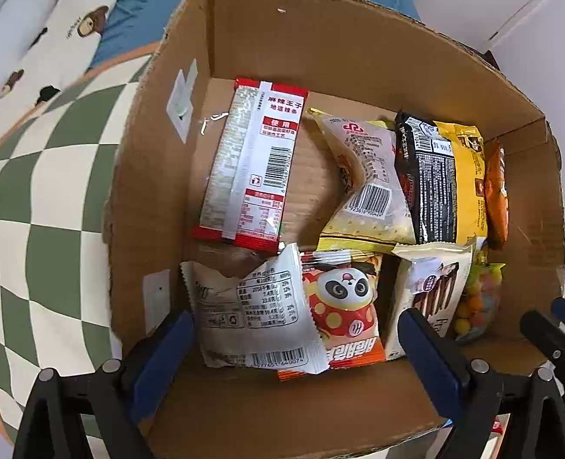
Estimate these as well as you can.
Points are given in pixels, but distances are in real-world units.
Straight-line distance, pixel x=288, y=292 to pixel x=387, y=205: 80 millimetres.
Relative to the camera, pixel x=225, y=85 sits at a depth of 183 millimetres.
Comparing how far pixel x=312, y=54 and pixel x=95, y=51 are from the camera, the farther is pixel x=95, y=51.
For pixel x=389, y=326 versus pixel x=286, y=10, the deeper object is pixel x=389, y=326.
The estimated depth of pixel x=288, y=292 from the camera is 139 millimetres.
